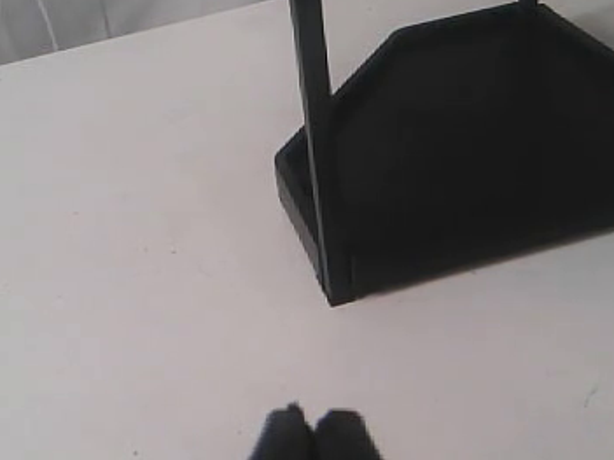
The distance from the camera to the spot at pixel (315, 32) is 37.0 cm.
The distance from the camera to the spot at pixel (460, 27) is 64.0 cm.
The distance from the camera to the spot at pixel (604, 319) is 40.1 cm.
